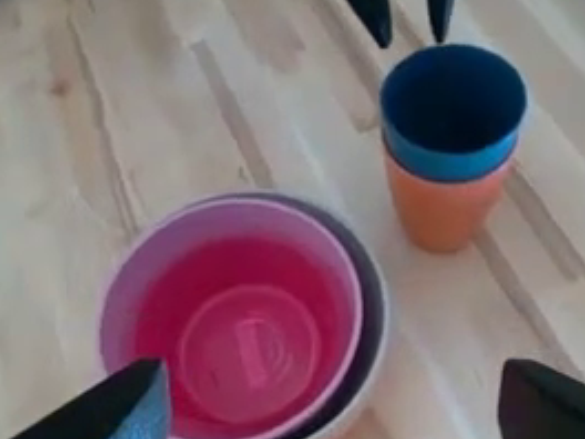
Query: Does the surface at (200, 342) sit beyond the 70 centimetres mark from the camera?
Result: No.
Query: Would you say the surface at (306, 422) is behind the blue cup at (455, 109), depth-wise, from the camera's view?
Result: No.
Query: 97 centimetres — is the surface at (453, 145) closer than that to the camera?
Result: Yes.
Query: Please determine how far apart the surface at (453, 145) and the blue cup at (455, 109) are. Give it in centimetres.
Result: 2.5 centimetres.
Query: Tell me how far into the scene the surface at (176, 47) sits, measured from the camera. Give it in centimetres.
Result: 63.2 centimetres.
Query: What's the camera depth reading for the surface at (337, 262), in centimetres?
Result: 40.7 centimetres.
